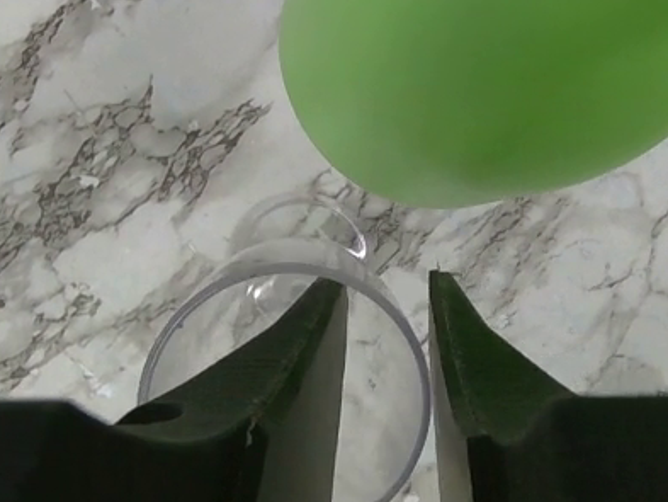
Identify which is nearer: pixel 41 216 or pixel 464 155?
pixel 464 155

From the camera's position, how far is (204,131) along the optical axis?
13.17 inches

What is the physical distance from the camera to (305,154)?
33.7 centimetres

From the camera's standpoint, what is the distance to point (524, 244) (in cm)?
34.5

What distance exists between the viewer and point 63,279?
0.331 m

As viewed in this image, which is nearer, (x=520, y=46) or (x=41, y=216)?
(x=520, y=46)

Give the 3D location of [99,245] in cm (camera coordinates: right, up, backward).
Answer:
(-11.0, 0.3, -33.2)

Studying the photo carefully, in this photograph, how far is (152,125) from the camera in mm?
333

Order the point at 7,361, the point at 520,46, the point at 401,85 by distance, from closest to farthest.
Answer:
the point at 520,46, the point at 401,85, the point at 7,361

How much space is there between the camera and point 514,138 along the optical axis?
0.344 ft

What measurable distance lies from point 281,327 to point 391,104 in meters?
0.042

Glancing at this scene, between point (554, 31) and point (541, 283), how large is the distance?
27.8cm

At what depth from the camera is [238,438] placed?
0.212 ft

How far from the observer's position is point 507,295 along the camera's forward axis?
0.344 metres

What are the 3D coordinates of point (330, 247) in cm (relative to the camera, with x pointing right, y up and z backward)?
(-0.1, 0.2, -33.8)

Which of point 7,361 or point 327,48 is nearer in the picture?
point 327,48

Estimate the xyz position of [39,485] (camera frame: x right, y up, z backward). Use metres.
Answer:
(-0.015, -0.012, -0.037)

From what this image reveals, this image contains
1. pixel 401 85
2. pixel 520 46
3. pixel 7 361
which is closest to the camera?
pixel 520 46

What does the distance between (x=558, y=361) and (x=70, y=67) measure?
0.938 feet

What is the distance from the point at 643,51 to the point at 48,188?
0.996ft

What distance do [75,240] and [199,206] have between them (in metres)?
0.059

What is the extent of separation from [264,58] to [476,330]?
0.857 ft

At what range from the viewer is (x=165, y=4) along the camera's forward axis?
33.3 cm
